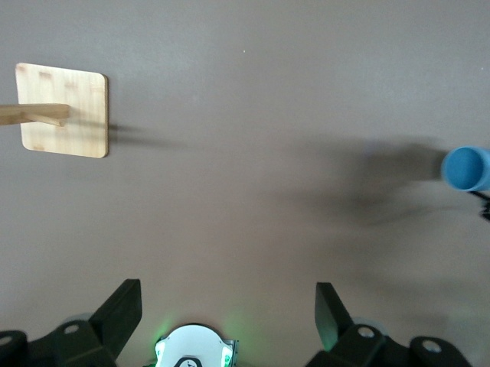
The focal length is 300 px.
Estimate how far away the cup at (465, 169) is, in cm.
56.7
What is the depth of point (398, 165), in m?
0.610
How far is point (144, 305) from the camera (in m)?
0.691
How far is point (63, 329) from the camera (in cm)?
10.4
